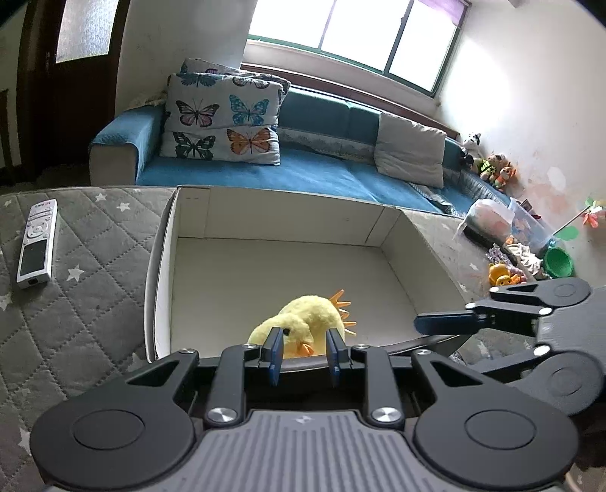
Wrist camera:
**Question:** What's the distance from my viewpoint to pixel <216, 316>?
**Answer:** Around 24.2 centimetres

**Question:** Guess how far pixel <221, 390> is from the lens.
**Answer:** Around 6.9 centimetres

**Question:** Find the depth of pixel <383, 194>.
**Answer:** Around 148.3 centimetres

